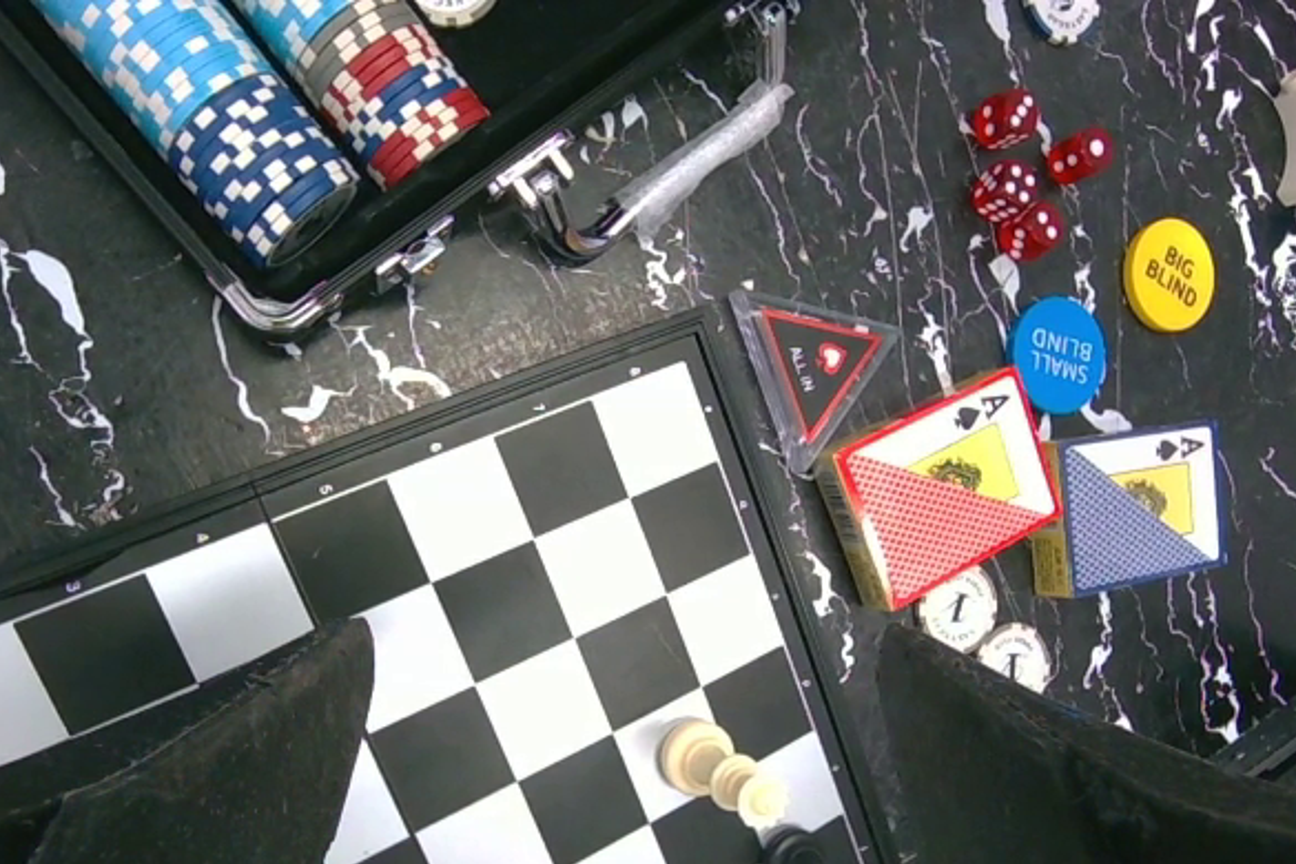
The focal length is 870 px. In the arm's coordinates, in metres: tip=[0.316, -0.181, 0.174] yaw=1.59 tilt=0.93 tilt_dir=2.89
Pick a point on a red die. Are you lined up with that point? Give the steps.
Red die: at (1009, 120)
Spot straight below the gripper: (482, 596)
Error right in the picture ≈ 0.207 m
Error up in the picture ≈ 0.187 m
Picture right, in the arm's axes = (cos(yaw), sin(yaw)) = (cos(1.59), sin(1.59)) = (-0.019, 1.000)
Picture up, in the arm's axes = (-sin(yaw), cos(yaw)) = (-1.000, -0.019)
Move = error right × picture right + error up × picture up = 0.207 × (-0.019, 1.000) + 0.187 × (-1.000, -0.019) = (-0.191, 0.203) m
Target = tip + move = (0.316, -0.181) + (-0.191, 0.203) = (0.125, 0.022) m
Length of the move = √((-0.191)² + 0.203²) = 0.279 m
Lined up (within 0.02 m)? 0.279 ≥ 0.02, so no
